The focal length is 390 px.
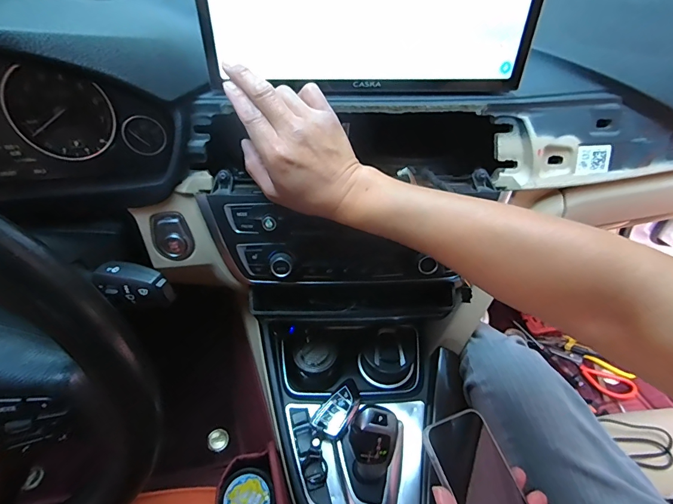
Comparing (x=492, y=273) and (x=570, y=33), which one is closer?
(x=492, y=273)

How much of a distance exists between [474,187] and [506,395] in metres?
0.24

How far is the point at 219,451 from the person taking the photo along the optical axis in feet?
2.59

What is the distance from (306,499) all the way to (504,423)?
0.826 ft

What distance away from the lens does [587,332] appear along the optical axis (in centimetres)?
29.5

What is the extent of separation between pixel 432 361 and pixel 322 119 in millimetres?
375

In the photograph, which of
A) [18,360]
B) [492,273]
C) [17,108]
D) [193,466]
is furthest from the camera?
[193,466]

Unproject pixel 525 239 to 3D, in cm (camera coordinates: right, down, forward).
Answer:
(15.0, -1.0, 30.9)

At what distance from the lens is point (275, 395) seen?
1.741 feet

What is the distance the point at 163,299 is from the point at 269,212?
0.16m

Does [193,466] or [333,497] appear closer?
[333,497]

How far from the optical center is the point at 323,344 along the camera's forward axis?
1.817 ft

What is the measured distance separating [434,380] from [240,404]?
1.530 ft

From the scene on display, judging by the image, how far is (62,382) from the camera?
239 mm

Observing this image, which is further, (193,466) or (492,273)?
(193,466)

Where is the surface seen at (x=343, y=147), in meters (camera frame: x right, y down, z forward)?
(0.007, -0.102, 0.381)

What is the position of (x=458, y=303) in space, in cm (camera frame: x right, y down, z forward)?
(15.0, 6.4, 47.9)

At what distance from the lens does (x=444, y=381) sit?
21.29 inches

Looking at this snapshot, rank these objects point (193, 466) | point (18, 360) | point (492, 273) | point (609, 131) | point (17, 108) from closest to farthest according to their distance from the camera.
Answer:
point (18, 360)
point (492, 273)
point (17, 108)
point (609, 131)
point (193, 466)

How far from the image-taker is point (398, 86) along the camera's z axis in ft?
1.33

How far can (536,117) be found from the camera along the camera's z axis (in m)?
0.42

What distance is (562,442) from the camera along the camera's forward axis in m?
0.43

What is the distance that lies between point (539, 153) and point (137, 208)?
0.45 metres
